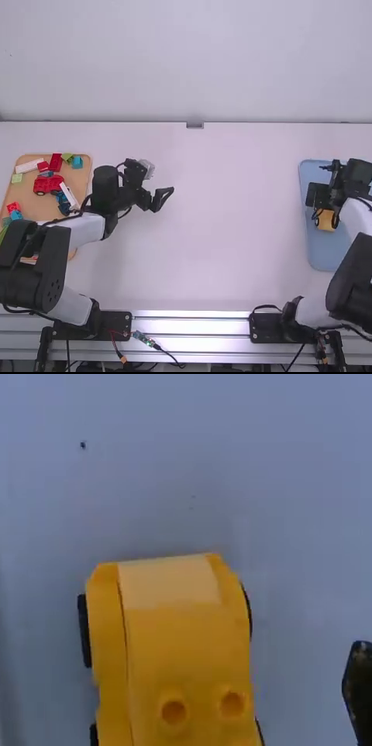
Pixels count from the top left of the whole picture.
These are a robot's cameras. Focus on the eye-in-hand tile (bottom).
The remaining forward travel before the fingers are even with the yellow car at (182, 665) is 2.2 centimetres.
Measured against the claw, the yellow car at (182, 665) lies right.
